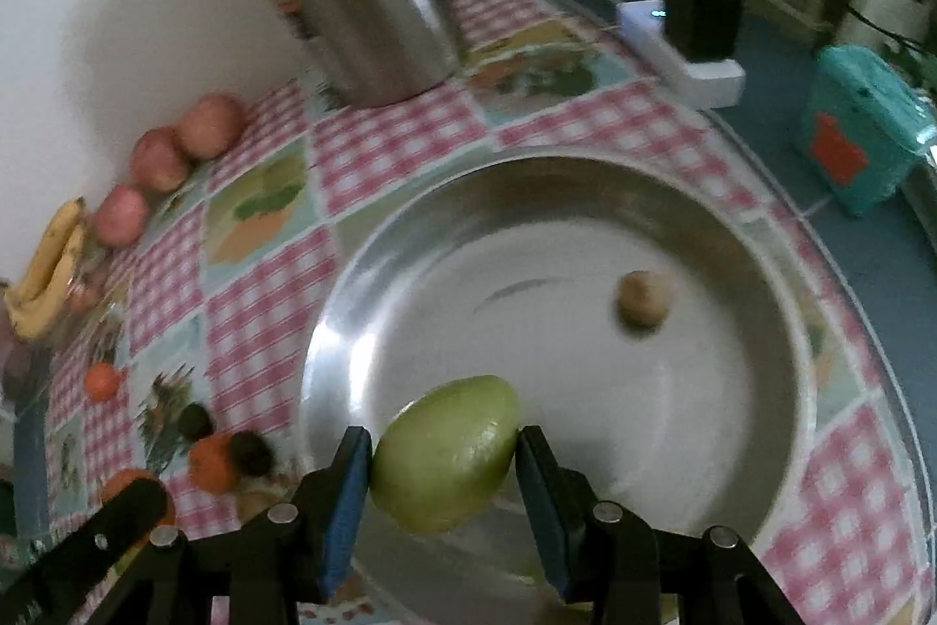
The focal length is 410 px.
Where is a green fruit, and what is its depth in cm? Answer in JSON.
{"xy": [443, 458], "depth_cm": 10.3}
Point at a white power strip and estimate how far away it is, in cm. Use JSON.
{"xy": [703, 84], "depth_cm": 17.8}
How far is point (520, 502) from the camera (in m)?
0.166
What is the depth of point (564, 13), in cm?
26.3
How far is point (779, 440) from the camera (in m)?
0.114
